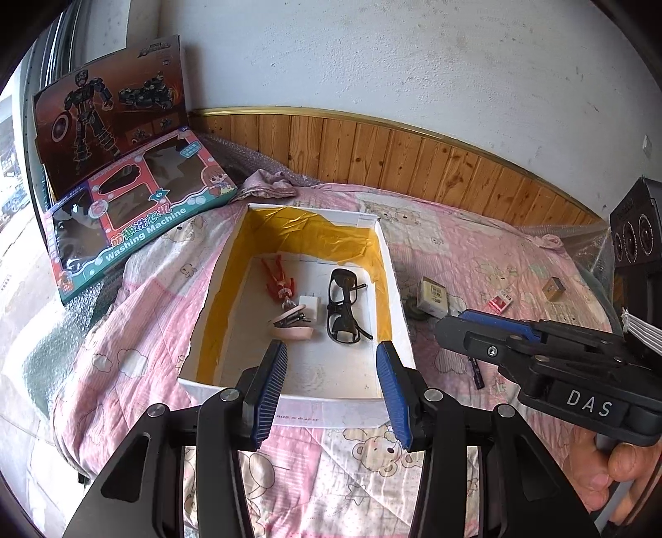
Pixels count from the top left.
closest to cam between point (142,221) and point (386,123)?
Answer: point (142,221)
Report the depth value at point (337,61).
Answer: 47.1 centimetres
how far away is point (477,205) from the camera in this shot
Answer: 70.8 centimetres
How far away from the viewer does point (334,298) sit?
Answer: 43.0 centimetres
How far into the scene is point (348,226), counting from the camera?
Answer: 43.2 centimetres
